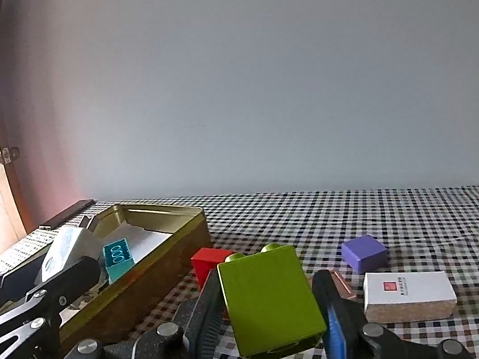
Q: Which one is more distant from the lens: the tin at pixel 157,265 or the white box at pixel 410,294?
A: The tin is farther.
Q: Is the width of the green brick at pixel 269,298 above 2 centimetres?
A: Yes
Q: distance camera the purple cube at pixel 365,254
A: Roughly 25.6 centimetres from the viewpoint.
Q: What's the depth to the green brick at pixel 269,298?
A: 9.1 centimetres.
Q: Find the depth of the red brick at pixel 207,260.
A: Estimated at 20.6 centimetres.
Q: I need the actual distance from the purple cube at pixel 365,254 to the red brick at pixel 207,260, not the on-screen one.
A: Somewhere around 15.3 centimetres.
